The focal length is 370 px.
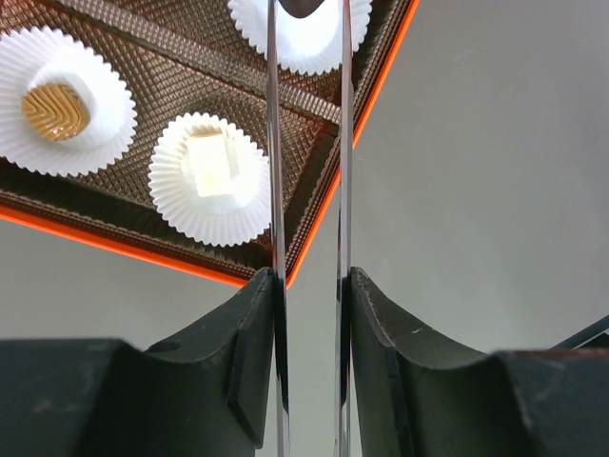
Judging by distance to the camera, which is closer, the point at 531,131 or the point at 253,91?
the point at 253,91

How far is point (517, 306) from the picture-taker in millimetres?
320

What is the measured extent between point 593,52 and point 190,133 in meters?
0.278

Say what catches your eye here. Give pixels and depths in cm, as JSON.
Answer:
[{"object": "cream-white chocolate", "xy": [211, 165], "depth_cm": 21.0}, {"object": "frilled white paper cup", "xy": [106, 67], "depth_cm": 18.7}, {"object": "tan chocolate", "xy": [56, 109], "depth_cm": 20.0}]

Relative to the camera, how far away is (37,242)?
23.7 cm

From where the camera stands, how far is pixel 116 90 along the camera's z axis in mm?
194

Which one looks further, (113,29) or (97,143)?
(97,143)

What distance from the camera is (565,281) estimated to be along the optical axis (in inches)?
12.59

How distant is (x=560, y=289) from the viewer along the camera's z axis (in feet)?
1.057

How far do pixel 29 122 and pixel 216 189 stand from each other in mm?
105

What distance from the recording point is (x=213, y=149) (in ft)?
0.679

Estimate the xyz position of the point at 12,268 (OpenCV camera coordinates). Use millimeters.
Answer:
(-194, 26, 240)

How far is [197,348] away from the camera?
7.2 centimetres

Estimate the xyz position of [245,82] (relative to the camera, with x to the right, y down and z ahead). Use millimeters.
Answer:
(-33, -75, 191)

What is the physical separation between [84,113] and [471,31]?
242mm

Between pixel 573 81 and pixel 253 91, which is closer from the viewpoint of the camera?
pixel 253 91

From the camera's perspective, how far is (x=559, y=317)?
1.091ft

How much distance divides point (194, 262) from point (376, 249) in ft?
0.443
